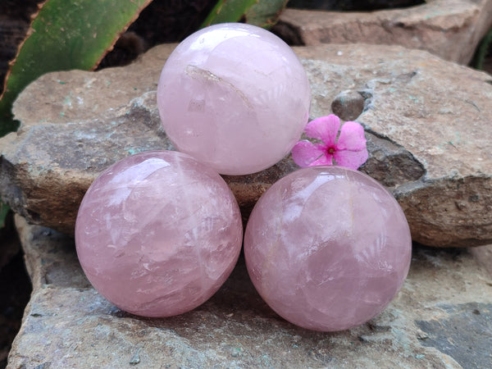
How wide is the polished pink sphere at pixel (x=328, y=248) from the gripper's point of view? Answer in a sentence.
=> To grasp the polished pink sphere at pixel (x=328, y=248), the gripper must open about 2.7 inches.
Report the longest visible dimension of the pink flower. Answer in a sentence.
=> In the real world, the longest dimension of the pink flower is about 1.3 inches.
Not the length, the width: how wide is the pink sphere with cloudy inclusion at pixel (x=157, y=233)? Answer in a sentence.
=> Edge to edge, the pink sphere with cloudy inclusion at pixel (x=157, y=233) spans 2.7 inches.
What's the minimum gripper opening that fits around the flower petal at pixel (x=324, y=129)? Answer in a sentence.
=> The real-world width of the flower petal at pixel (x=324, y=129) is close to 0.7 inches.
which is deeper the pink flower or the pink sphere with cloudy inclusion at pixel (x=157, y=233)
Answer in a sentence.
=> As for the pink flower and the pink sphere with cloudy inclusion at pixel (x=157, y=233), the farther away is the pink flower.
